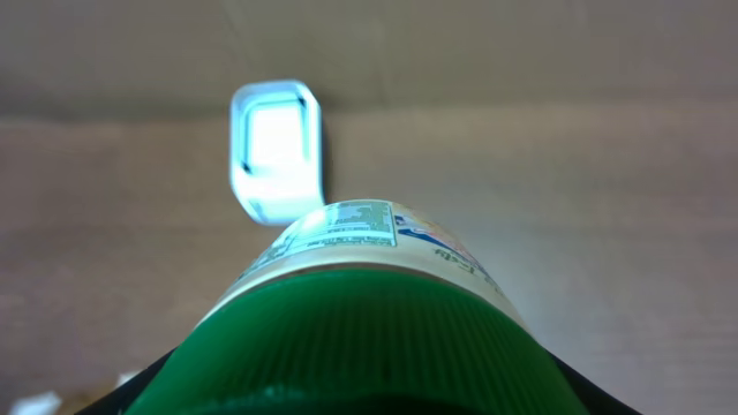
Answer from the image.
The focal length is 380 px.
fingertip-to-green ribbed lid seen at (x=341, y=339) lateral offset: Left 0.3 centimetres
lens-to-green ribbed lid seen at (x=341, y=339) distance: 5.7 centimetres
